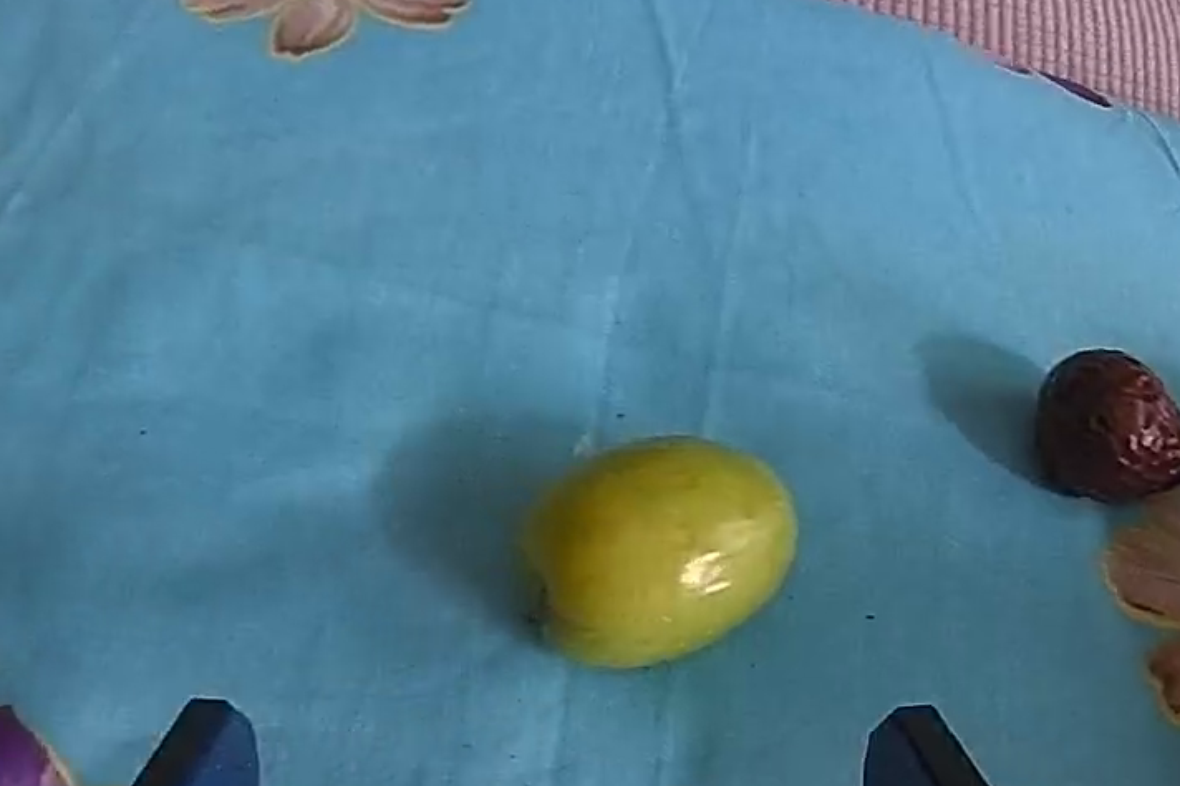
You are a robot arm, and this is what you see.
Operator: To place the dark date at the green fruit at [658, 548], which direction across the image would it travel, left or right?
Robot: left
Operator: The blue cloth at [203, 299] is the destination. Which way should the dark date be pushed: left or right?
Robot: left
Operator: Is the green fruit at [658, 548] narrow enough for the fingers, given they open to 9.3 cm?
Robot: yep
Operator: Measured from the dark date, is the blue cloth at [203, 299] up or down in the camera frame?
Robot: up
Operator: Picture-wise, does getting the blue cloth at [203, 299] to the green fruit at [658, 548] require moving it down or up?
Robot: down
